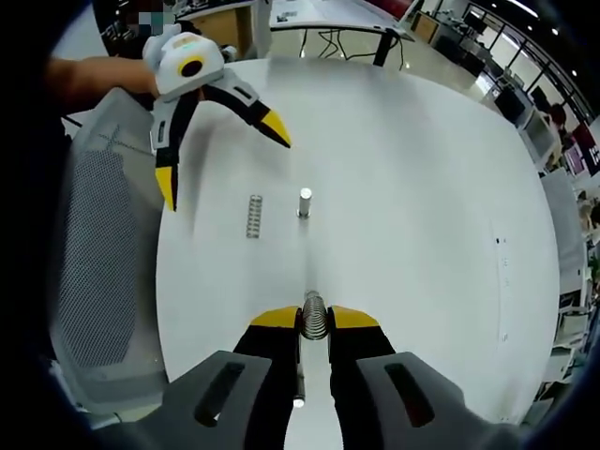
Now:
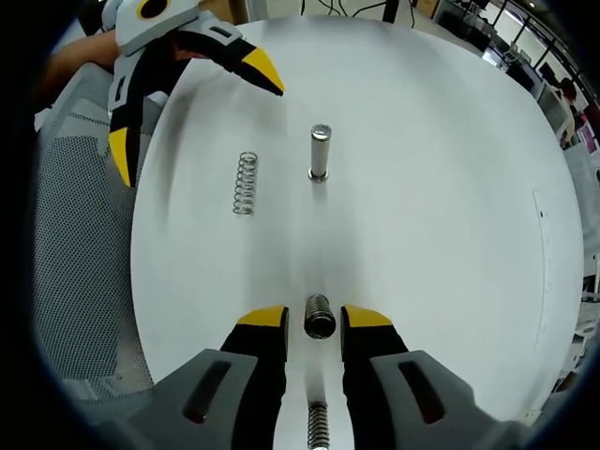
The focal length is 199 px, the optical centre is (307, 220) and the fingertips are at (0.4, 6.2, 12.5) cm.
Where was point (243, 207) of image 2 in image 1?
[253, 233]
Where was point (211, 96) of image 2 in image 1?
[226, 135]
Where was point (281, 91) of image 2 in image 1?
[289, 145]
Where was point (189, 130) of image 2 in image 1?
[209, 166]
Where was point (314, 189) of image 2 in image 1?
[300, 224]
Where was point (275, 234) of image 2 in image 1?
[275, 254]
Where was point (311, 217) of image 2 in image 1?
[300, 244]
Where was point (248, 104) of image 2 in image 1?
[259, 148]
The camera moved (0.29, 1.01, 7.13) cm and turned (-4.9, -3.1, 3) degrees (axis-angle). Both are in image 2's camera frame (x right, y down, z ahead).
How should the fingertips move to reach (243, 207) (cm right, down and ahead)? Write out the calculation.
Same point in image 1: (253, 233)
Lens distortion: small
With the camera's turn undone = (253, 233) rotated by (4.9, 3.1, -3) degrees = (265, 218)
Parallax in x = 265 - 243 = 22 px
Pixels from centre = 265 - 307 = -42 px
Depth = (focal length × move right - pixels from centre × move ahead) / parallax = (199 × 0.29 - (-42) × 7.13) / 22 = (57.71 - (-299.46)) / 22 = 357.17 / 22 = 16.2 cm
Right of the camera ≈ -5.4 cm
Down from the camera ≈ -1.1 cm
From the fingertips = (right, down, depth) - fingertips = (-5.4, -1.1, 16.2) - (0.4, 6.2, 12.5) = (-5.8, -7.3, 3.7) cm
If I closed now, would that point be between the fingertips? no
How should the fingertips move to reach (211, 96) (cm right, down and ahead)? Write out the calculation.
Same point in image 1: (226, 135)
Lens distortion: too large to triangulate
Estimated depth ≈ 19.3 cm
Right of the camera ≈ -12.2 cm
Down from the camera ≈ -15.7 cm
From the fingertips = (right, down, depth) - fingertips = (-12.2, -15.7, 19.3) - (0.4, 6.2, 12.5) = (-12.6, -21.9, 6.8) cm
If I closed now, would that point be between the fingertips? no
